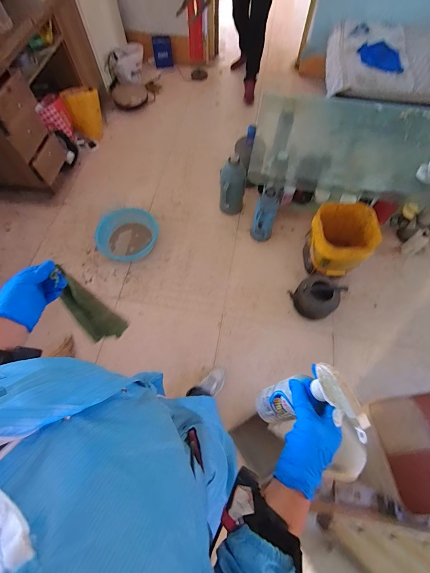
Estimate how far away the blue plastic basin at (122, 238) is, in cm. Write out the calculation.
Edges: (94, 235), (158, 235)
Real size ≈ 40.7 cm
Apparent size = 158 − 94 = 64 px
Focal length ≈ 260 px
Distance from the camera = focal length × real size ÷ apparent size = 260 × 40.7 ÷ 64 = 165.3 cm
